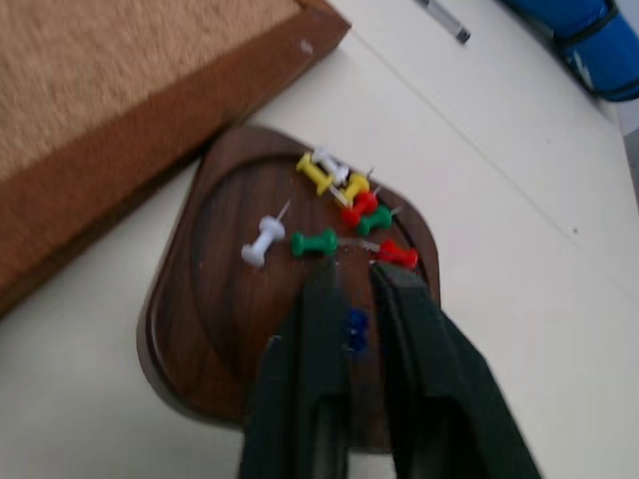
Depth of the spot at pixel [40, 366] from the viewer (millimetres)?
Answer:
That's 88 mm.
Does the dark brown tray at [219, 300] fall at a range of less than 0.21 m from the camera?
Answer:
yes
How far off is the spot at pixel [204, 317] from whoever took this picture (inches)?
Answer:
Somewhere near 4.2 in.
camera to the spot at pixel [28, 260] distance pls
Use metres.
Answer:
Its depth is about 0.080 m.
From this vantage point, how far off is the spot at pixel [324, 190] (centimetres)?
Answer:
15.0 cm.
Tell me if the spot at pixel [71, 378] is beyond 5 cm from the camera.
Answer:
yes
